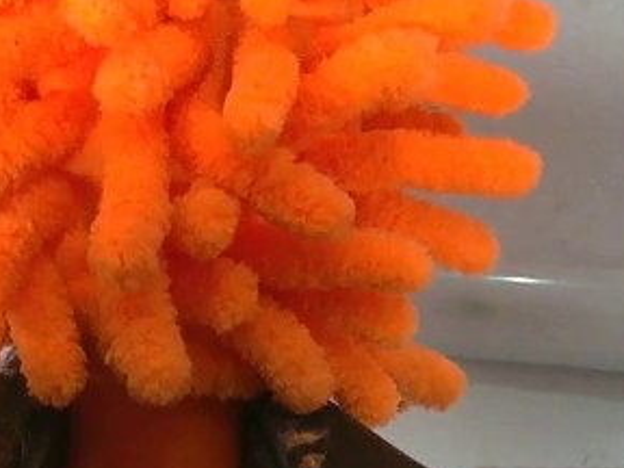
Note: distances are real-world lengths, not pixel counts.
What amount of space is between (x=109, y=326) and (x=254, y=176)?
0.023m

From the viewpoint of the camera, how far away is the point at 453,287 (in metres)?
0.246

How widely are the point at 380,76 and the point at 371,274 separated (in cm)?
2.3

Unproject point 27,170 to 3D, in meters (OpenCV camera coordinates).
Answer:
(-0.031, -0.007, 0.091)

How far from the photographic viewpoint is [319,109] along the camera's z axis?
0.318 feet

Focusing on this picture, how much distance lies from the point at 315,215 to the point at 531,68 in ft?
0.622

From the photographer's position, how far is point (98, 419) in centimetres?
10.4

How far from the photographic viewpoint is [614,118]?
26.6 cm

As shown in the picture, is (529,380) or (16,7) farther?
(529,380)

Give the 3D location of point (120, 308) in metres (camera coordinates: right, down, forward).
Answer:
(-0.022, 0.008, 0.094)

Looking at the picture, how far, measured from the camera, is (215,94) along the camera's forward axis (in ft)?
0.314

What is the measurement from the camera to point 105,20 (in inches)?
3.47

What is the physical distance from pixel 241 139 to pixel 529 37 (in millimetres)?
42

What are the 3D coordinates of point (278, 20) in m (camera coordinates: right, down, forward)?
(-0.004, -0.024, 0.096)

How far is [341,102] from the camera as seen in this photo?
0.317 feet

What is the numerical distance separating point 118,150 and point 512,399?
0.190 meters

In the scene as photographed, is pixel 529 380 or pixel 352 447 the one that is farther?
pixel 529 380

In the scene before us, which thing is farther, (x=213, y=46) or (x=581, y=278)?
(x=581, y=278)

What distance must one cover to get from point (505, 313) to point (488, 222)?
0.100ft

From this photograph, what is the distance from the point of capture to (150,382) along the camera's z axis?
0.305 feet

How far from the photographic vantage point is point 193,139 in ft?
0.308
